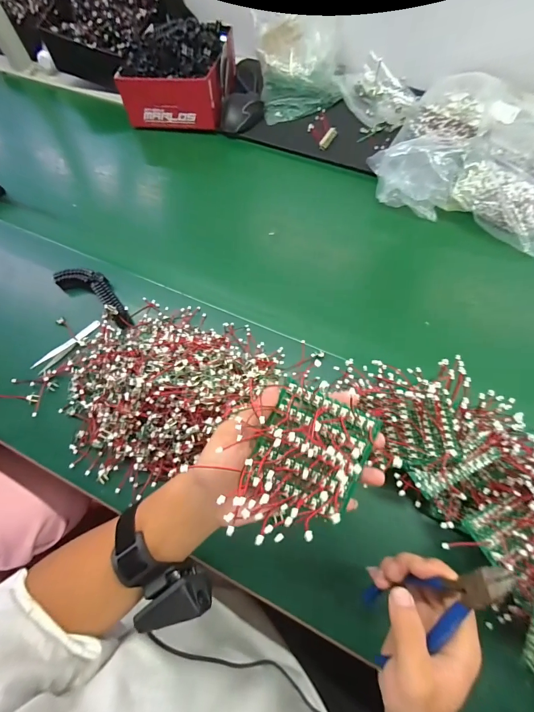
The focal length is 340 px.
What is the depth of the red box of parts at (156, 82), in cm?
70.5
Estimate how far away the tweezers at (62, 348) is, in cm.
48.5
